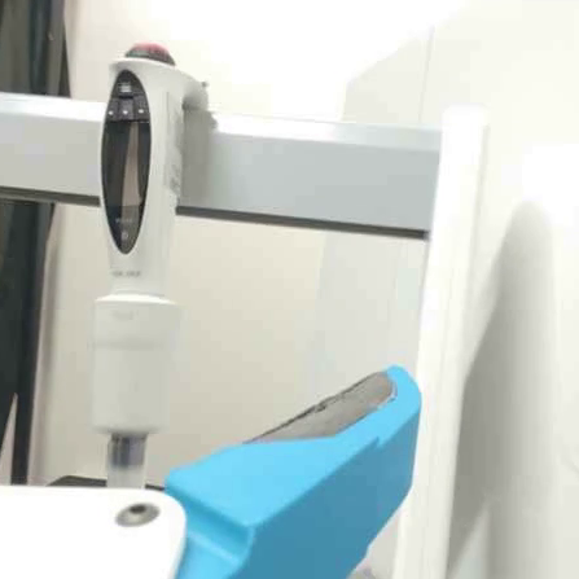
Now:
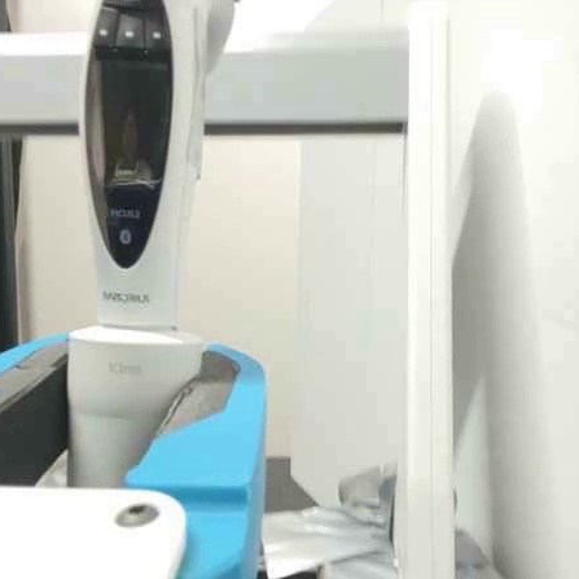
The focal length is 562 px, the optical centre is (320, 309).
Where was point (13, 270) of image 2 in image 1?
[38, 275]
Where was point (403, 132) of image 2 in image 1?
[425, 239]
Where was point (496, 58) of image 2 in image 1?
[535, 166]
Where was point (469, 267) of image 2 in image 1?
[485, 379]
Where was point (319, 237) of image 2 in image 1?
[335, 300]
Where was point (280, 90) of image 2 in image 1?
[299, 182]
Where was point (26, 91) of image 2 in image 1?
[37, 156]
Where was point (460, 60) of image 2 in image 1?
[497, 157]
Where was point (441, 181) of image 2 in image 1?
[459, 303]
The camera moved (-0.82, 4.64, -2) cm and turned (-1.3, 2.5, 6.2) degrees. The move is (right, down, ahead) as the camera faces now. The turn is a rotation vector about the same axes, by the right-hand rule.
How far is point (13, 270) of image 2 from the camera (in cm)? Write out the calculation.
Same point in image 1: (38, 275)
Lens distortion: small
Without the rotation = (38, 275) rotated by (1.3, -2.5, -6.2) degrees = (4, 294)
Shift in y = 294 - 270 = 24 px
Pixels from centre = 294 - 309 = -15 px
Depth = (focal length * move down - pixels from centre * move ahead) / shift = (562 * 4.64 - (-15) * (-2)) / 24 = (2607.68 - 30) / 24 = 2577.68 / 24 = 107.4 cm
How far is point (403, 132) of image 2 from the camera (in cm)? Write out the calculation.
Same point in image 1: (425, 239)
Lens distortion: small
Without the rotation = (425, 239) rotated by (1.3, -2.5, -6.2) degrees = (391, 217)
Shift in y = 217 - 132 = 85 px
Pixels from centre = 217 - 309 = -92 px
Depth = (focal length * move down - pixels from centre * move ahead) / shift = (562 * 4.64 - (-92) * (-2)) / 85 = (2607.68 - 184) / 85 = 2423.68 / 85 = 28.5 cm
